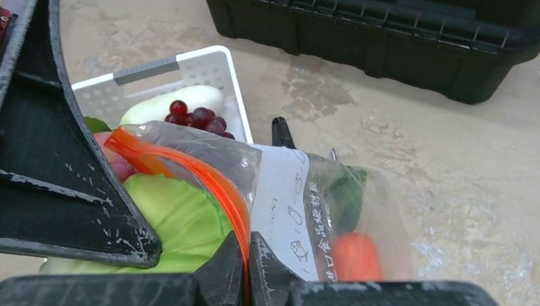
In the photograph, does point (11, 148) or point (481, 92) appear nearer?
point (11, 148)

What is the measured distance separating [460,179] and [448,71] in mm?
121

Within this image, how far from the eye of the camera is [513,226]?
0.381 metres

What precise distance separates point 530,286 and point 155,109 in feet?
1.382

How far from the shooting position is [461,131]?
44.2 centimetres

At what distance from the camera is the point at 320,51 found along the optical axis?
508 mm

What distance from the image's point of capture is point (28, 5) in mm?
134

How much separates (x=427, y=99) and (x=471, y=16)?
0.128 m

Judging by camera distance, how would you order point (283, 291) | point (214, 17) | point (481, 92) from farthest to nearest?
point (214, 17), point (481, 92), point (283, 291)

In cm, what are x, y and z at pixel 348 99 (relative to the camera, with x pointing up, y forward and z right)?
(6.9, 48.4, 10.0)

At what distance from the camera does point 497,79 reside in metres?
0.414

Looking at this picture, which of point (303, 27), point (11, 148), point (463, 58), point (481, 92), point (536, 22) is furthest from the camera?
point (303, 27)

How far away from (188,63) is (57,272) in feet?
1.091

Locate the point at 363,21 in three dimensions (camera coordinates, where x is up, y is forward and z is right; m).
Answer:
(0.141, 0.400, 0.099)

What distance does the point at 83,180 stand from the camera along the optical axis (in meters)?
0.149

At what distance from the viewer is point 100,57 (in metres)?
0.584

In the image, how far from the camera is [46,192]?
136mm

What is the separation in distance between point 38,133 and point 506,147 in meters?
0.455

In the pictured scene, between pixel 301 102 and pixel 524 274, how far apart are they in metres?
0.297

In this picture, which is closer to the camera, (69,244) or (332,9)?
(69,244)

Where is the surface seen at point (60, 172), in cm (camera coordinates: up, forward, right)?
(-0.8, 14.3, -8.3)

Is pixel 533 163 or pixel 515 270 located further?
pixel 533 163

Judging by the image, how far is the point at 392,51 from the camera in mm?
438
